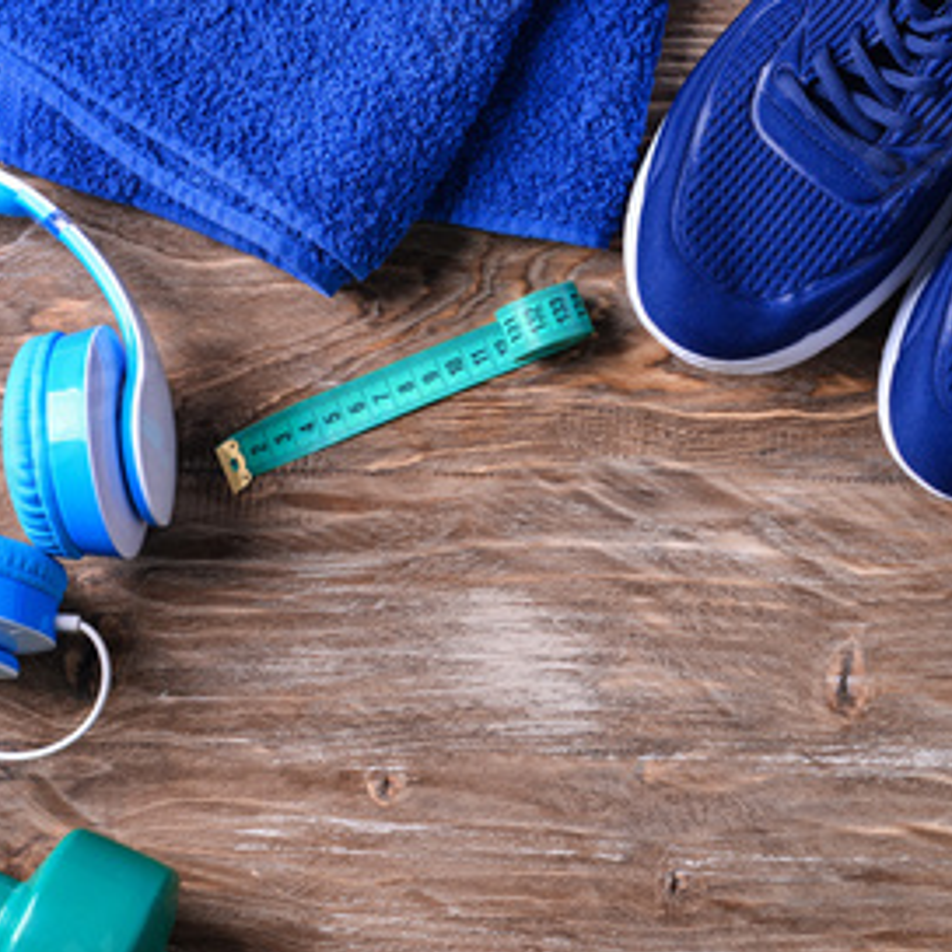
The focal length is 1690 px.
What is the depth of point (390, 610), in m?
0.65
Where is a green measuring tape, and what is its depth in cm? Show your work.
Pixel: (411, 383)
Edge pixels: (222, 467), (582, 306)
Apparent size = sqrt((582 - 222)**2 + (467 - 306)**2) = 394 px
Real size ~ 15.3 cm
Depth = focal length * real size / apparent size = 1690 * 15.3 / 394 = 65.6 cm
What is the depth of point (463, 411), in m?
0.66
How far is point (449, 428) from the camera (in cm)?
65.6
